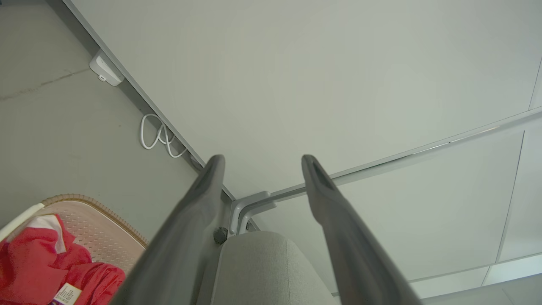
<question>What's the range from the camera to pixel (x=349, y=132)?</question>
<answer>74.7 centimeters or so.</answer>
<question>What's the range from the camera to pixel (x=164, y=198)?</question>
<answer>68.8 centimeters or so.</answer>
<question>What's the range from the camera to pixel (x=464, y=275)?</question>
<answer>125.3 centimeters or so.</answer>
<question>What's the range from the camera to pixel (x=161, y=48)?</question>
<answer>58.9 centimeters or so.</answer>
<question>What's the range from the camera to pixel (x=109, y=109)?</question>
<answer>61.2 centimeters or so.</answer>
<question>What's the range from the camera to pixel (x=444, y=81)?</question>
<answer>63.1 centimeters or so.</answer>
